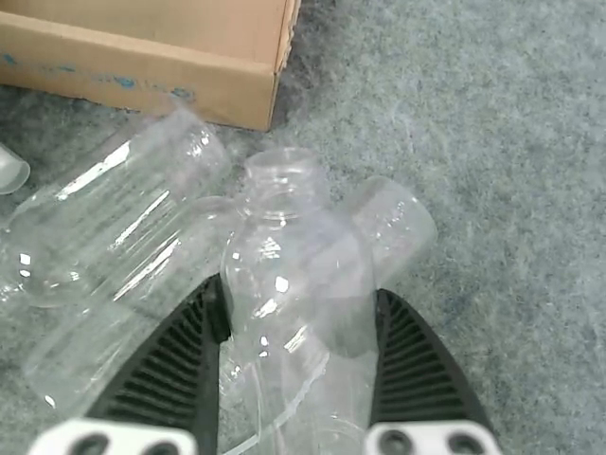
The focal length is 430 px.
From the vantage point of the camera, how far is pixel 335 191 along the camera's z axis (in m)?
0.212

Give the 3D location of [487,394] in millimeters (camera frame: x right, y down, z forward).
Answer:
(82, 77, 200)

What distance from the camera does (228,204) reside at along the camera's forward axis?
200mm

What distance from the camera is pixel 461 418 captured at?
0.269 ft

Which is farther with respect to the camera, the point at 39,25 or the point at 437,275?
the point at 437,275

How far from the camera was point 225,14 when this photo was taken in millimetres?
223

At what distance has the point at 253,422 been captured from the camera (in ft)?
0.592

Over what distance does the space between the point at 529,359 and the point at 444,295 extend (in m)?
0.050

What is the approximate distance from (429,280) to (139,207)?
5.58 inches

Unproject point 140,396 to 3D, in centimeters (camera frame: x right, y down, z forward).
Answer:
(-3.5, 3.4, 8.7)

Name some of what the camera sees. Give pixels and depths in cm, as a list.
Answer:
- bottle (285, 248): 15.0 cm

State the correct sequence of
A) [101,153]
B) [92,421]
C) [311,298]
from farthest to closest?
1. [101,153]
2. [311,298]
3. [92,421]

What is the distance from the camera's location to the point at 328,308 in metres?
0.145

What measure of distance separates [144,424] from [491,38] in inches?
10.01

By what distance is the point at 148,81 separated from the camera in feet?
0.589

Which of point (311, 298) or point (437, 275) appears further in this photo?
point (437, 275)

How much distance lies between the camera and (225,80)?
6.65 inches

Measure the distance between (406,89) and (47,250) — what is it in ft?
0.626
